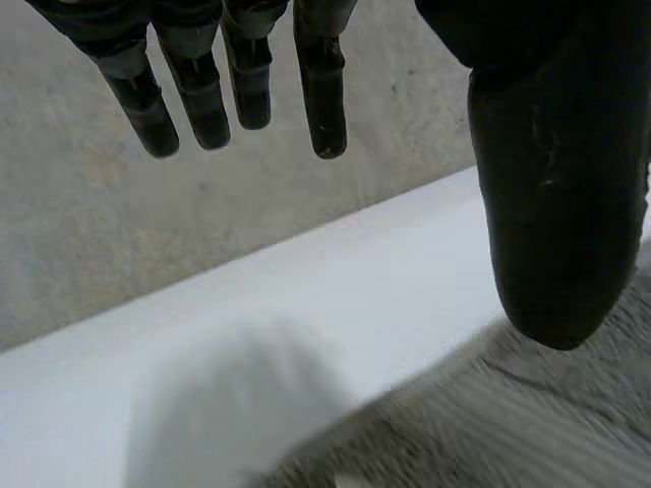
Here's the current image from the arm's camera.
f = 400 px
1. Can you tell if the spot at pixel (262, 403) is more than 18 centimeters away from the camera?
yes
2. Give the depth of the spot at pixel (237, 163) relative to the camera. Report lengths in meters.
0.504 meters
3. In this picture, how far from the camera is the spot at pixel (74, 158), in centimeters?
43.0 centimeters
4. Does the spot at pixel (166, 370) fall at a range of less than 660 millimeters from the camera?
yes
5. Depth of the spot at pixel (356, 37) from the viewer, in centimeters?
54.8 centimeters
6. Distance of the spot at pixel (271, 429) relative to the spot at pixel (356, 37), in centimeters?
51.3 centimeters
